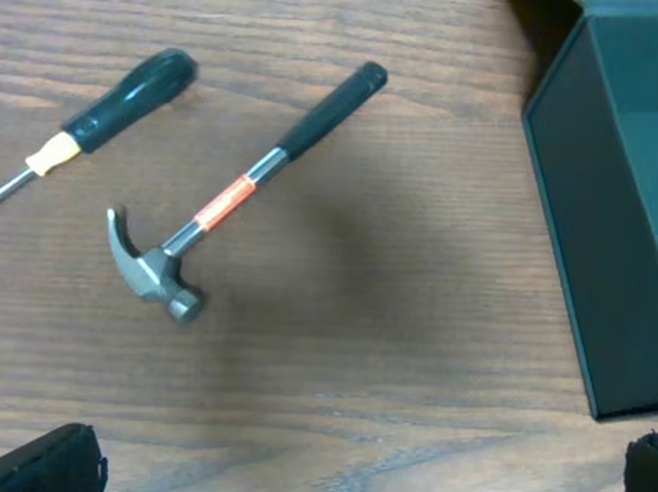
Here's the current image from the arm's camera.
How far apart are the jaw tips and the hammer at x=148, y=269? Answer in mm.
190
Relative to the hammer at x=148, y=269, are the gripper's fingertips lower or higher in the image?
lower
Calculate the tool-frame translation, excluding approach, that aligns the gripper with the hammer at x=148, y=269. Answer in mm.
102 to the left, 39 down
